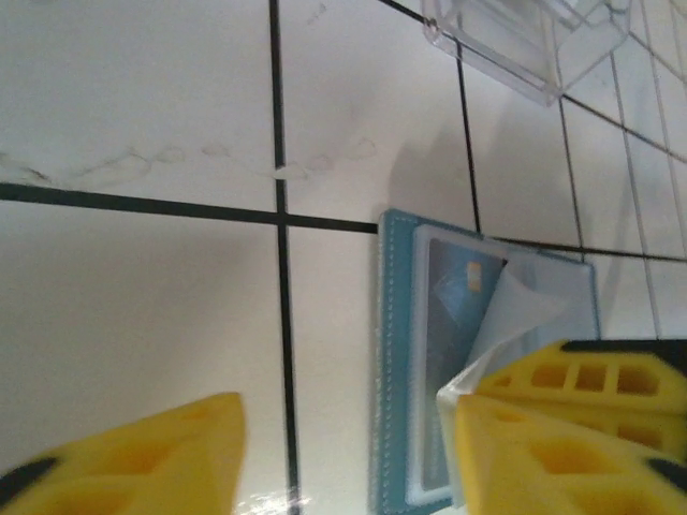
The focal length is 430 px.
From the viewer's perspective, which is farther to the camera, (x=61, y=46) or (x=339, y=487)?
(x=339, y=487)

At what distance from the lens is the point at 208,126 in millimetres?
122

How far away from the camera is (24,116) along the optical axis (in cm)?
9.5

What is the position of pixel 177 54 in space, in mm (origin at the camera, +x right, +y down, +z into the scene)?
(-46, -58, 119)

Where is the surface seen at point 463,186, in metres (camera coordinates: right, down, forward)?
(0.054, -0.033, 0.189)

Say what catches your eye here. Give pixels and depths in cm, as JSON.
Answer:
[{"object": "credit card", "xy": [458, 294], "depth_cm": 16.2}, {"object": "case", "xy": [521, 38], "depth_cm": 23.7}]

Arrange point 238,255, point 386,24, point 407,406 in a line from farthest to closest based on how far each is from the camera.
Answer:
point 386,24 → point 407,406 → point 238,255

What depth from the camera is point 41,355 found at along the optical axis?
9.1cm

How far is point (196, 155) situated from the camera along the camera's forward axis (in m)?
0.12

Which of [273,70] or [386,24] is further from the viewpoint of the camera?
[386,24]

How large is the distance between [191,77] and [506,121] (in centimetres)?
16.3

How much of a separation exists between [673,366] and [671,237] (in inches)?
11.89

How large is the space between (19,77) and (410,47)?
143 mm

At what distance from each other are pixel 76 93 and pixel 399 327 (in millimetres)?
115

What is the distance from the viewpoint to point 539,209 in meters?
0.23

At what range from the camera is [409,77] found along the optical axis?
0.585 ft

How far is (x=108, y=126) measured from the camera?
0.11m

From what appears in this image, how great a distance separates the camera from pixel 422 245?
0.16m
